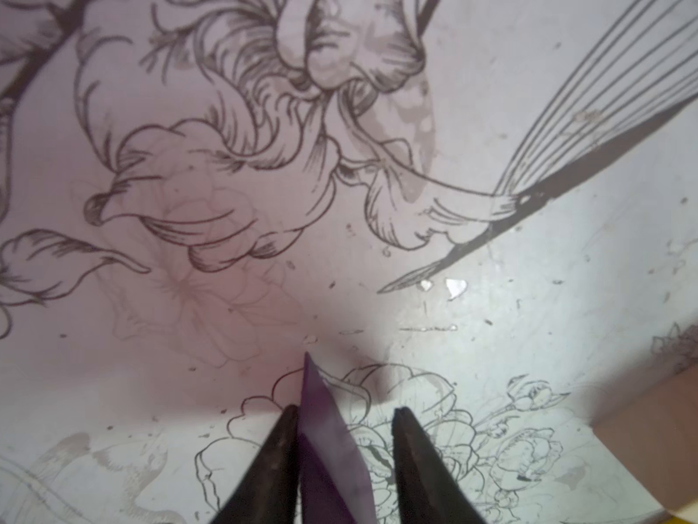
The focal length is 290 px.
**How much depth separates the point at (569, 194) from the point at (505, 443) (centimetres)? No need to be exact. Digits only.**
3

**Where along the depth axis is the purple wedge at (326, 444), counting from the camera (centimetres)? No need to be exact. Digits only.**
9

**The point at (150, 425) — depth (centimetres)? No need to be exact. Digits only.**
10

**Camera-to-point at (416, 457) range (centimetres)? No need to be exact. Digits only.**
7

